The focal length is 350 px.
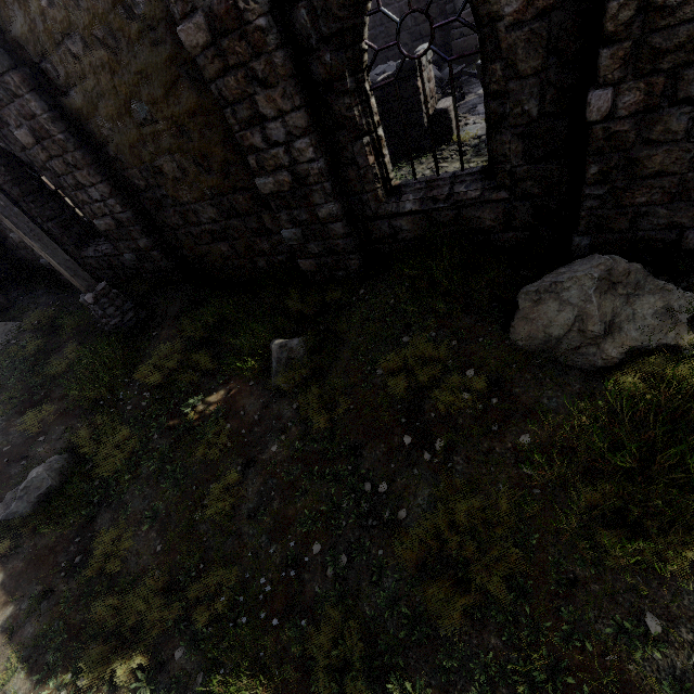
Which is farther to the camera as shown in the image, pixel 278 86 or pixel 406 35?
pixel 406 35

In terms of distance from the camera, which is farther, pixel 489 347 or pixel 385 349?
pixel 385 349

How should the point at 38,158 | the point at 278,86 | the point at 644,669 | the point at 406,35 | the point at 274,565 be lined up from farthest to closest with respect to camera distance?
the point at 406,35
the point at 38,158
the point at 278,86
the point at 274,565
the point at 644,669

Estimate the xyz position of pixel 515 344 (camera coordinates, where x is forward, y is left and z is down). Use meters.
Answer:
(4.37, -2.12, -0.03)

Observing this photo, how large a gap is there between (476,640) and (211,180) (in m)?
7.67

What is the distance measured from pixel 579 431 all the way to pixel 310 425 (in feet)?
11.3

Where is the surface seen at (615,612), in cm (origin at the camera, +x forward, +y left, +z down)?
(262, -203, 200)

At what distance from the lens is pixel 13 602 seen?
4848 millimetres

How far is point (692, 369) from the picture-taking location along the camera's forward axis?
10.8ft

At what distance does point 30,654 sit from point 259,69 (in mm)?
7956

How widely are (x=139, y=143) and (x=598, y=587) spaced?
9142 millimetres

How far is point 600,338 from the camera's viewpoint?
3.76 metres

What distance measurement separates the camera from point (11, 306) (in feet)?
37.1

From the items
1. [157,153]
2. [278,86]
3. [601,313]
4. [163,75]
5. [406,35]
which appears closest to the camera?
[601,313]

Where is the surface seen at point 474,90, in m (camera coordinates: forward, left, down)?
(11.74, -4.31, -8.68)

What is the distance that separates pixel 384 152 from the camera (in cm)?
534

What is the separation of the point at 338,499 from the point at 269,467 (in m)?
1.27

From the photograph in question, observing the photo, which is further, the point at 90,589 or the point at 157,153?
the point at 157,153

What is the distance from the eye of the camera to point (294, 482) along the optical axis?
4.84 metres

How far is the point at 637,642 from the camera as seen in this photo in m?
2.48

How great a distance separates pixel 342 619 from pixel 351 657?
310 millimetres

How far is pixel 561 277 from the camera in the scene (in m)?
4.09

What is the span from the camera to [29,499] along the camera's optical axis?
18.5ft
